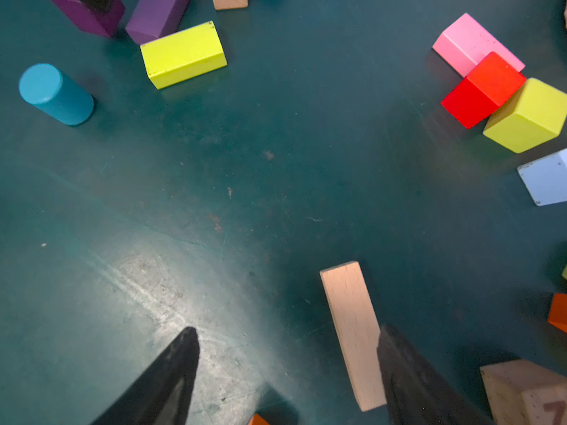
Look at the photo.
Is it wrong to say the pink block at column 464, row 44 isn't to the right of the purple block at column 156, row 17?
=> yes
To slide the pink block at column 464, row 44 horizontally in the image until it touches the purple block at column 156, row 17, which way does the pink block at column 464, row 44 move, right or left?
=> left
